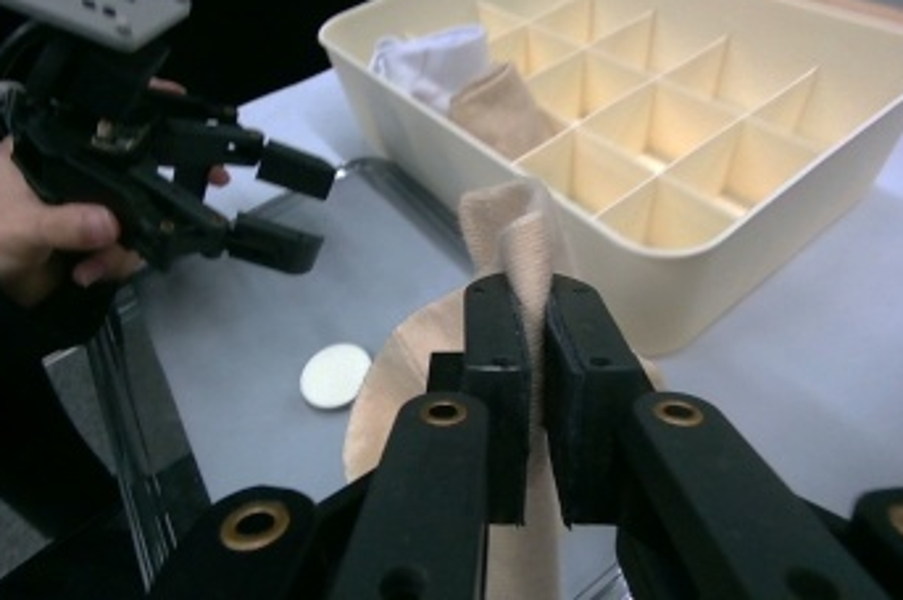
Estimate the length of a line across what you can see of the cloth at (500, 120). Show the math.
Actual size ~ 4.1 cm
Edge pixels: (475, 83), (522, 153)
Size in pixels = sqrt((522 - 475)**2 + (153 - 83)**2) = 84 px
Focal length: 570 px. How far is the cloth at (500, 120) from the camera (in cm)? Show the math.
Distance = focal length * actual size / size in pixels = 570 * 4.1 / 84 = 27.8 cm
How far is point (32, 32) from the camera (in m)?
0.22
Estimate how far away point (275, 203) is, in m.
0.37
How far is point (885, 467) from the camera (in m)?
0.21
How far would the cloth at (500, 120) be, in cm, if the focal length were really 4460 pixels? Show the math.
Distance = focal length * actual size / size in pixels = 4460 * 4.1 / 84 = 217.7 cm
